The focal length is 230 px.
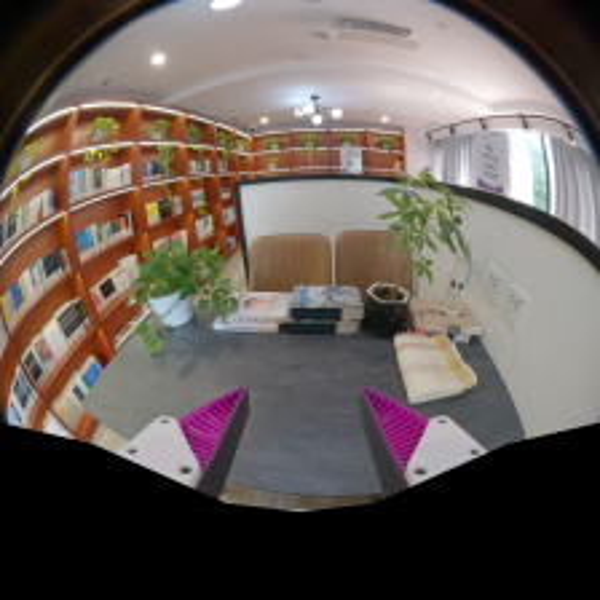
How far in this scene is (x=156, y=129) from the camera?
153.8 centimetres

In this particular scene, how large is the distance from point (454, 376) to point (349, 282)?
31.45 inches

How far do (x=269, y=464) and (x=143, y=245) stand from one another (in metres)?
2.150

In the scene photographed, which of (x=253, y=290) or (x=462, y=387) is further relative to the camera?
(x=253, y=290)

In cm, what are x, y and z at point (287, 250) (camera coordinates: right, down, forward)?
(-6.2, -24.0, 113.7)

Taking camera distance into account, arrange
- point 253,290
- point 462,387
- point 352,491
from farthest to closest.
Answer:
point 253,290 → point 462,387 → point 352,491

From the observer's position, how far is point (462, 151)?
7.786ft

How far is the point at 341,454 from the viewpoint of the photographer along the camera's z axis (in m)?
0.357

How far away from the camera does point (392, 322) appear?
1.977 ft

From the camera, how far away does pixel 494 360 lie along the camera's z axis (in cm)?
47.7

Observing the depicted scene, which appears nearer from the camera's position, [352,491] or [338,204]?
[352,491]

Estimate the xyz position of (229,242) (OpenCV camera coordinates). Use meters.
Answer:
(-1.176, -0.937, 3.664)

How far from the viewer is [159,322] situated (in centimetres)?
76.2

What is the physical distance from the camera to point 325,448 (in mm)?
370

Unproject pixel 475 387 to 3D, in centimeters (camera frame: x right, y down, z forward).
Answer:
(43.5, 21.8, 42.6)

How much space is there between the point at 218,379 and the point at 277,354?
169mm

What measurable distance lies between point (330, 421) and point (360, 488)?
6.35 inches

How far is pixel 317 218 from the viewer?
157.3 centimetres

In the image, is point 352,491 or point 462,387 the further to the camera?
point 462,387

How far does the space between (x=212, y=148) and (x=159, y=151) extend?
3.967 ft

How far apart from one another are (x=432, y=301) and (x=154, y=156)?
268.0 centimetres

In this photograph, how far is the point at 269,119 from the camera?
3.296m

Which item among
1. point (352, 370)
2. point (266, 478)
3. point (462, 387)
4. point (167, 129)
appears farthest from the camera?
point (167, 129)
